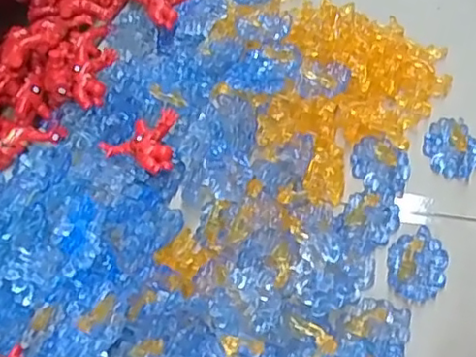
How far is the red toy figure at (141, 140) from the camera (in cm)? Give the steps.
Edge pixels: (99, 146), (170, 146)
Actual span ≈ 4.2 cm
Span in the image = 170 - 99 = 71 px
Focal length ≈ 610 px
Distance = focal length × actual span / span in the image = 610 × 4.2 / 71 = 36.1 cm
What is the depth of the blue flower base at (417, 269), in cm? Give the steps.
Edge pixels: (421, 226), (421, 303)
Actual span ≈ 4.1 cm
Span in the image = 303 - 226 = 77 px
Distance = focal length × actual span / span in the image = 610 × 4.1 / 77 = 32.5 cm
